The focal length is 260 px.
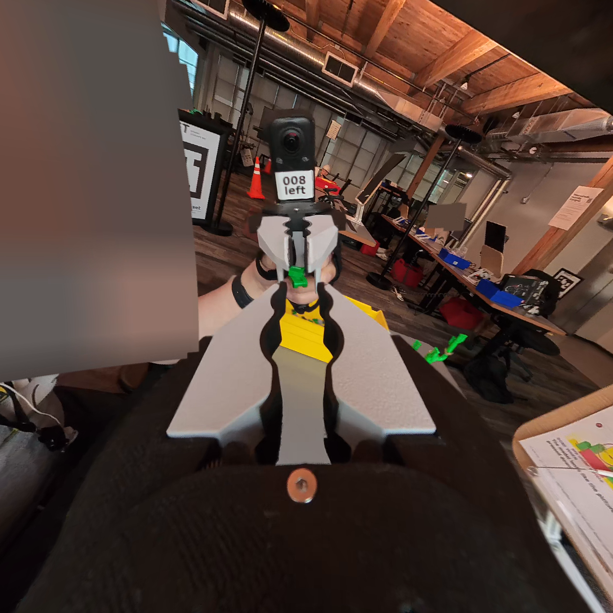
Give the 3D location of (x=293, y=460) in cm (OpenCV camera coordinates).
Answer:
(-2.0, 24.4, 40.8)

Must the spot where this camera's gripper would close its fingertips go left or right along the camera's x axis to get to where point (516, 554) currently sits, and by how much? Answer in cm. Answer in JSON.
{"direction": "right", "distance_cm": 3.8}

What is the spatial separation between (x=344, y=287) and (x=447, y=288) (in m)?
1.202

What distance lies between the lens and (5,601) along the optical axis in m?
0.205

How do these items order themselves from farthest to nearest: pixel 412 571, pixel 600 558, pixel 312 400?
1. pixel 312 400
2. pixel 600 558
3. pixel 412 571

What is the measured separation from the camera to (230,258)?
2602mm

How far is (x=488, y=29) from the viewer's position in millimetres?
1996

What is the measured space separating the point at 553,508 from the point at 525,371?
3.491 meters

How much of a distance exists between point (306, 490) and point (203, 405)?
1.37 inches

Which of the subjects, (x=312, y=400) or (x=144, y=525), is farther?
(x=312, y=400)

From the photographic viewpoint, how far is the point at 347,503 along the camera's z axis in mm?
47

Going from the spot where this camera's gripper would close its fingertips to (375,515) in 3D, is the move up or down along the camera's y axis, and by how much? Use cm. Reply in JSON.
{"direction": "down", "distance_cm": 5.1}

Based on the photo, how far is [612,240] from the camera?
15.818 ft

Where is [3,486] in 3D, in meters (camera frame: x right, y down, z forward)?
(-0.327, 0.195, 0.278)

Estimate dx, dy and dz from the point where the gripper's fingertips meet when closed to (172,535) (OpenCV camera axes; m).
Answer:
(-0.021, 0.052, -0.109)

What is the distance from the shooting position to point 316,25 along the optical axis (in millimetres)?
4965

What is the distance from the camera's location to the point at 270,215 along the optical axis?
0.817ft

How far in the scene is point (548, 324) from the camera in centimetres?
217.1

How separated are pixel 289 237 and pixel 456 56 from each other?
19.280 feet

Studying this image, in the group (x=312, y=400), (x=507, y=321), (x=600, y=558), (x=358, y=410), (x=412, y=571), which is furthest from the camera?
(x=507, y=321)

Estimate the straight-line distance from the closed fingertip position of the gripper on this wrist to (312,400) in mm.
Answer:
421

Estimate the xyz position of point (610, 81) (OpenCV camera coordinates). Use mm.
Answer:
(2520, -1865, 2129)

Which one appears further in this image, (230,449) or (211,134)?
(211,134)

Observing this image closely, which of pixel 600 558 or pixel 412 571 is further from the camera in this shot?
pixel 600 558

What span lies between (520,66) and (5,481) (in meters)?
6.565

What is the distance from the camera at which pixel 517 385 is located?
8.647 ft

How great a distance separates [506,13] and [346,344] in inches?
129.02
